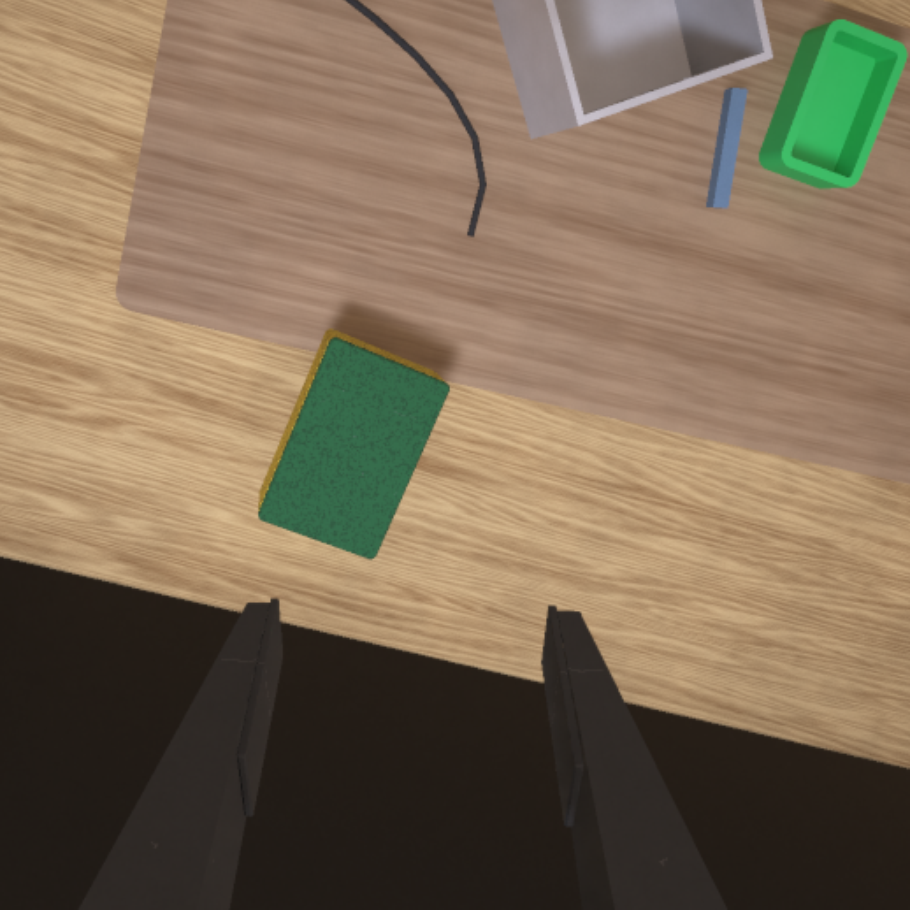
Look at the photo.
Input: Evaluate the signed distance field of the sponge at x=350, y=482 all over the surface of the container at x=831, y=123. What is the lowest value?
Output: 21.0 cm
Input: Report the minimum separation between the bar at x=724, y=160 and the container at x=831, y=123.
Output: 1.7 cm
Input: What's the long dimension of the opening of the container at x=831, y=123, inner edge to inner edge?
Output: 6.5 cm
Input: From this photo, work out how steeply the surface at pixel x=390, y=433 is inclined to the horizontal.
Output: 0°
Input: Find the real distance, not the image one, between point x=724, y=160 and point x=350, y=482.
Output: 26.1 cm
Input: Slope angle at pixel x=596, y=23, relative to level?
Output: 0°
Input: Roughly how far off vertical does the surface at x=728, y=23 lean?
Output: 0°
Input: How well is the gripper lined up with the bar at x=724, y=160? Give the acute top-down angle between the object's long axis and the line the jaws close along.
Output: 86°
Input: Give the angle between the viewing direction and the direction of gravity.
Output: 19°
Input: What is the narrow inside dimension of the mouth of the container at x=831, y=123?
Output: 3.7 cm
